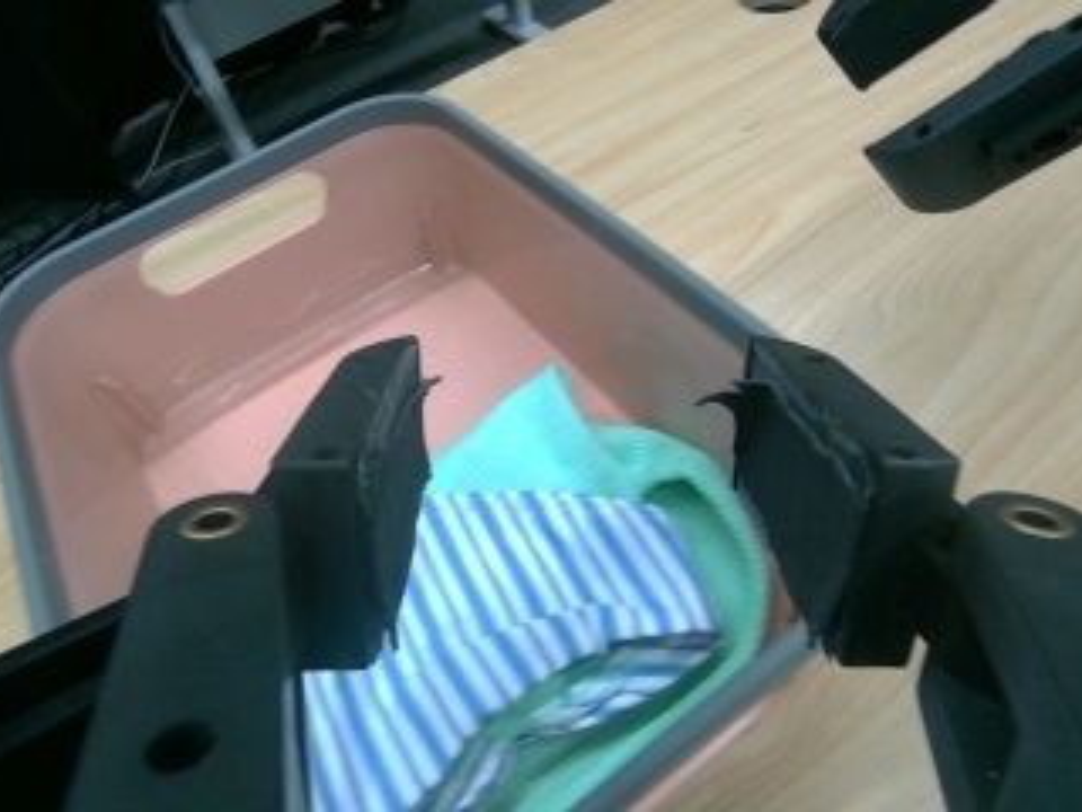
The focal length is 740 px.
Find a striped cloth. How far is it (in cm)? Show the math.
Position in the image: (552, 583)
Endpoints: (512, 495), (512, 759)
Size in pixels = 759 - 495 = 264 px
Actual size ≈ 8.0 cm
Depth = focal length × actual size / size in pixels = 740 × 8.0 / 264 = 22.4 cm
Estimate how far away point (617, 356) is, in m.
0.274
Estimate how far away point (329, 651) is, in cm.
7.8
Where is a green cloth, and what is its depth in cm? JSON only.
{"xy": [532, 448], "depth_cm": 25.8}
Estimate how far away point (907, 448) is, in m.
0.076
